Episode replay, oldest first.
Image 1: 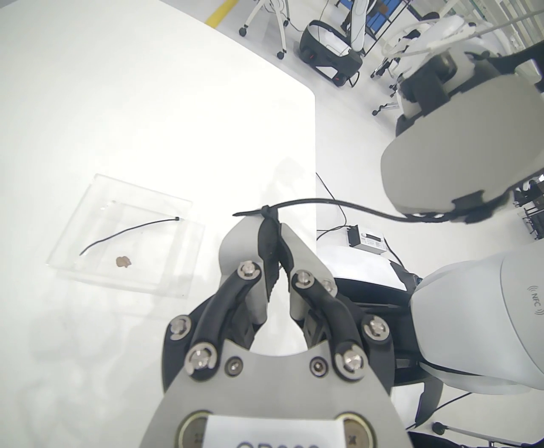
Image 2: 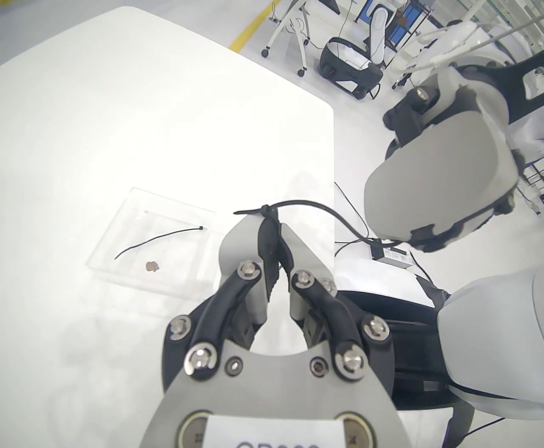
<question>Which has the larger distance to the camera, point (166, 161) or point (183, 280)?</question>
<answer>point (166, 161)</answer>
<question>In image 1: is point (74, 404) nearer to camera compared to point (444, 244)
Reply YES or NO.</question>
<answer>YES.</answer>
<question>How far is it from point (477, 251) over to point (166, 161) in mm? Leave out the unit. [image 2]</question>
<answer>2385</answer>
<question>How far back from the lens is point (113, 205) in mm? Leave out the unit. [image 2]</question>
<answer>235</answer>
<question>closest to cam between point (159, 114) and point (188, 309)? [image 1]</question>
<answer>point (188, 309)</answer>
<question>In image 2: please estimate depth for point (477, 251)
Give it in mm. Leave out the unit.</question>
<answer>1668</answer>
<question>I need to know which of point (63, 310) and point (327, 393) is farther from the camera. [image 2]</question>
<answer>point (63, 310)</answer>
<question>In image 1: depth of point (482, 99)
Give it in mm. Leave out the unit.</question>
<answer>66</answer>
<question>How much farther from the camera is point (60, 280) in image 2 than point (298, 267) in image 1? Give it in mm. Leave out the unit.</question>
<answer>87</answer>
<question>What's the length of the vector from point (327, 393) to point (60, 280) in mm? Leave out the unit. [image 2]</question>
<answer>259</answer>
